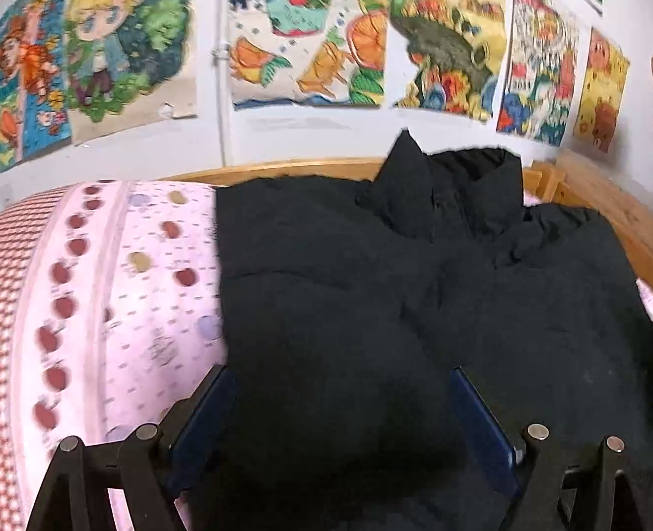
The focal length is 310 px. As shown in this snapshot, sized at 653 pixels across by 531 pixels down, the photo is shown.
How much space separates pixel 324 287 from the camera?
0.652ft

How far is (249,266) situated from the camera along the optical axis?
0.669 ft

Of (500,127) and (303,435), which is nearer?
(303,435)

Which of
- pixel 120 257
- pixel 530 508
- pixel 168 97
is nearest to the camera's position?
pixel 530 508

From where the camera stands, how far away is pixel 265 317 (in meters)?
0.178

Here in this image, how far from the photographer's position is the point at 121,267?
186 mm

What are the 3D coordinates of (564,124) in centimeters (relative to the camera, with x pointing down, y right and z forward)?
(-38.6, 60.6, 55.7)

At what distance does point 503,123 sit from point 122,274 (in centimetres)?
71.6

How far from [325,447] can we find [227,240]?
157 millimetres

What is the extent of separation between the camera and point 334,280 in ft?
0.672

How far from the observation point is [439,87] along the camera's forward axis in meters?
0.481

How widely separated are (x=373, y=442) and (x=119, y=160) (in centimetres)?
56.5

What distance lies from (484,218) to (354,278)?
225 mm

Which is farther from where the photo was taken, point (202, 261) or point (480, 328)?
point (202, 261)

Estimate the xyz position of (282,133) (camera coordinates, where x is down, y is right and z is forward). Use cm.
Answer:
(-22.5, -7.7, 48.8)

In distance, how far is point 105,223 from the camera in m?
0.200

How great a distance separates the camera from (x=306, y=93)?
1.481ft

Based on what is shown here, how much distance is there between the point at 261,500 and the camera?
11.6 centimetres

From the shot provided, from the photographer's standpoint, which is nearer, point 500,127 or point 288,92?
point 288,92

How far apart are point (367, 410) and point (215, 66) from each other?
500 mm

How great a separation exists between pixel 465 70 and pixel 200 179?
518mm

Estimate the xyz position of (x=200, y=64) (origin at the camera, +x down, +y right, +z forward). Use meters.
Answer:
(-0.319, -0.200, 0.379)

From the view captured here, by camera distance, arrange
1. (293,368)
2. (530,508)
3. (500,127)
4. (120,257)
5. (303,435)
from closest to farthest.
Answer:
(530,508), (303,435), (293,368), (120,257), (500,127)
